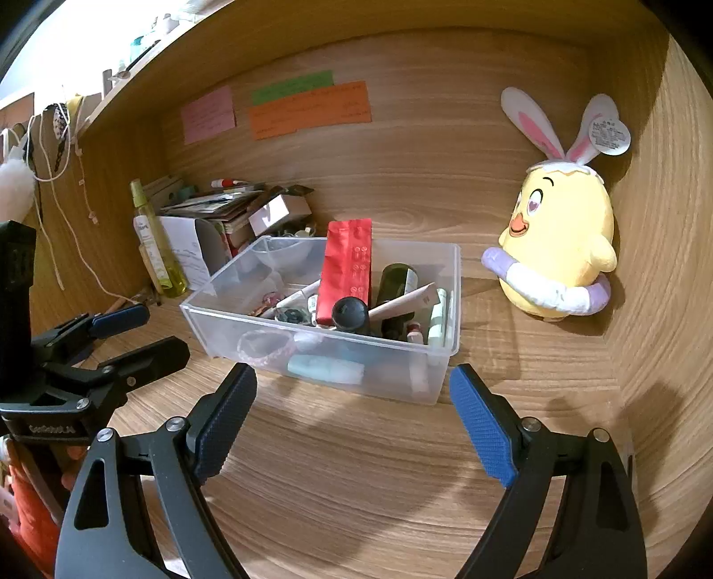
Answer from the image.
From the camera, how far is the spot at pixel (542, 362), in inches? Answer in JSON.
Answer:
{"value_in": 8.7}
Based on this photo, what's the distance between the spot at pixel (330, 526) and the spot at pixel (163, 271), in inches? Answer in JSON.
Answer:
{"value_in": 17.3}
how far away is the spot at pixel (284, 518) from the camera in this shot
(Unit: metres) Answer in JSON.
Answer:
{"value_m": 0.142}
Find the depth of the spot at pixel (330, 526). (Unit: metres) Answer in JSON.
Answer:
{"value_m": 0.137}
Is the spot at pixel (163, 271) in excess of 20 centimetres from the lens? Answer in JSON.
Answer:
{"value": true}
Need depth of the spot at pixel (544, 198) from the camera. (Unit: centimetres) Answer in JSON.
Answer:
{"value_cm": 20.6}
